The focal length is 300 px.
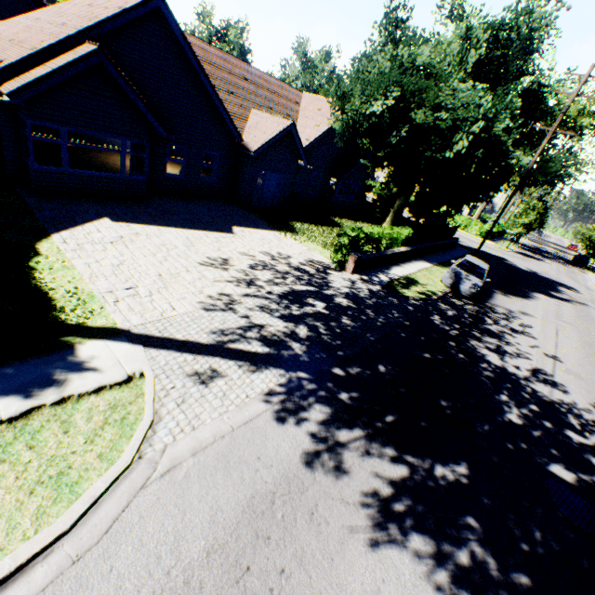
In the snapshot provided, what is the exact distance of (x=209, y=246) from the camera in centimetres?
1192

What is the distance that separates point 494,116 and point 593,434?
15.0 m

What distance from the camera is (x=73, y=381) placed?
5160 mm

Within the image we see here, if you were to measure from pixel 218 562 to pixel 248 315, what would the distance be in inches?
220

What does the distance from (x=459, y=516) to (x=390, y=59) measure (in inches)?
823

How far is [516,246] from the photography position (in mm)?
44406

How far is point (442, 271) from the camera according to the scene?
1894 centimetres

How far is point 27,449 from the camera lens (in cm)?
410

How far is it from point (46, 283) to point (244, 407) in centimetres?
581

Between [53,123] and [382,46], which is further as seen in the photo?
[382,46]

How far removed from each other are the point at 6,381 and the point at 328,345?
6653mm

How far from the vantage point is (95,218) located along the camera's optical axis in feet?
36.4

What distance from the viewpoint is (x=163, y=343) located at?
21.7 ft

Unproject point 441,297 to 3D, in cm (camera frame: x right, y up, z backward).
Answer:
(718, 2, -1488)

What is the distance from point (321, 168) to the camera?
24109 millimetres

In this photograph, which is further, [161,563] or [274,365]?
[274,365]

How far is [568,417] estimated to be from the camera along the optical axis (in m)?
8.98

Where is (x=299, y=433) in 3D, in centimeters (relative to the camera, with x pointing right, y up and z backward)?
(4, -261, -570)

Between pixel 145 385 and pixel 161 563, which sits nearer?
pixel 161 563

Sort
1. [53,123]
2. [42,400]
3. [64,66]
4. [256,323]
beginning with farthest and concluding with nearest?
[53,123], [64,66], [256,323], [42,400]

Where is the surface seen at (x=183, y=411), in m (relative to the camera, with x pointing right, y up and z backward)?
(-2.06, -2.06, -5.37)

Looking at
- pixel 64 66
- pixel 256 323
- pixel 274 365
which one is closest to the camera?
pixel 274 365

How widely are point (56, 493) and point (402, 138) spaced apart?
20208mm
